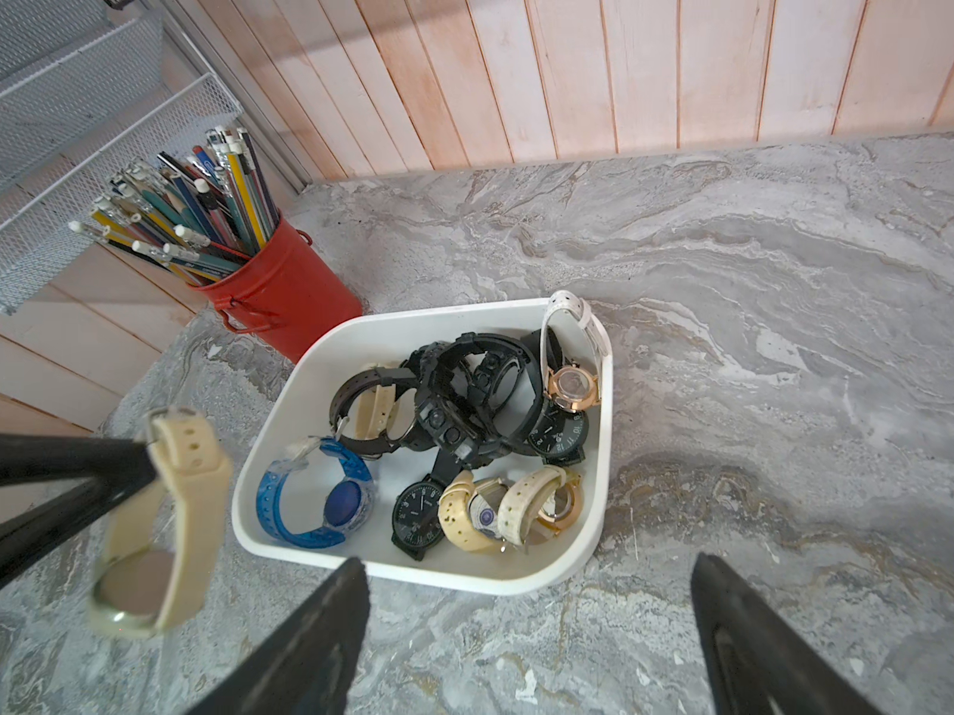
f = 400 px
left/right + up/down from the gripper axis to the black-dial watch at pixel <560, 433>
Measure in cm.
Right by 1.4 cm / down by 6.4 cm.

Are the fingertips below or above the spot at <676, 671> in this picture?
Above.

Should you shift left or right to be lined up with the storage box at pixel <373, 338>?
Left.

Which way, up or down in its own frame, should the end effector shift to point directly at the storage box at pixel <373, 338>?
Down.

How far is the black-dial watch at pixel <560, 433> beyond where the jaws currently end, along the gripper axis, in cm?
Around 13.8 cm.

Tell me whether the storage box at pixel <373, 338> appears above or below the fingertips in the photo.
Above.

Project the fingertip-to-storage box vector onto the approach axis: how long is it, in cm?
Around 23.6 cm.

